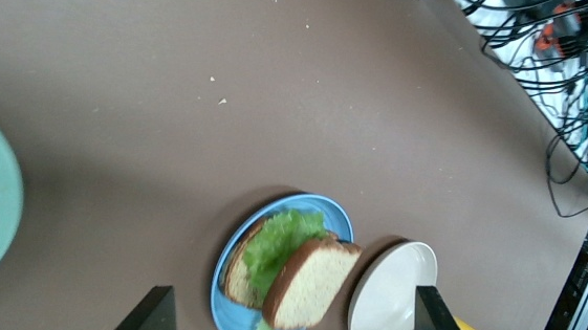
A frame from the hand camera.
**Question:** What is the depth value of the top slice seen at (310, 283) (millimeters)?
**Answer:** ~463 mm.

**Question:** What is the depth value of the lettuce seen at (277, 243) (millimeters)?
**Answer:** ~462 mm.

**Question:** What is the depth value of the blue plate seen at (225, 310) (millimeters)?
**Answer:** ~464 mm.

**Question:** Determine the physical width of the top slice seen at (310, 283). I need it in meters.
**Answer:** ~0.119 m.

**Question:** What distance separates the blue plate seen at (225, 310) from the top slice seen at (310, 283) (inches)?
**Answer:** ~4.0 in.

